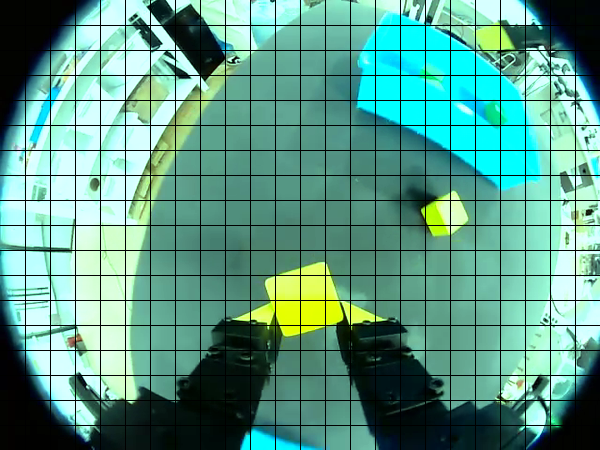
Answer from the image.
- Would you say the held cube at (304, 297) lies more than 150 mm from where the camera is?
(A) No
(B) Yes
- A
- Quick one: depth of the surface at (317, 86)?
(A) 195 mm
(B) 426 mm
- A
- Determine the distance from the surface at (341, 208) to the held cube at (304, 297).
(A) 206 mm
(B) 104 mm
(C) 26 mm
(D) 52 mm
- B
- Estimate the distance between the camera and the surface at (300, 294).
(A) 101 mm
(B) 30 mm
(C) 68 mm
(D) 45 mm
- A
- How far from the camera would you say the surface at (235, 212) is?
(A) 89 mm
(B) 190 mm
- B
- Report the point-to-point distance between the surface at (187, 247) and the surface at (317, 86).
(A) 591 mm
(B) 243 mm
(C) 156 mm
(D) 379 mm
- B
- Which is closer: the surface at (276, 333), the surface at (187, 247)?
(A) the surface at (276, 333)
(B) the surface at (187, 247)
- A
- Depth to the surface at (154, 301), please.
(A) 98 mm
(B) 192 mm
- B
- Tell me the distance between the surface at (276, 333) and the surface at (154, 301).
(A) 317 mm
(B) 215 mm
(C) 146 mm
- B
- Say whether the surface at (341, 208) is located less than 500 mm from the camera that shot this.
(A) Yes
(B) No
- A
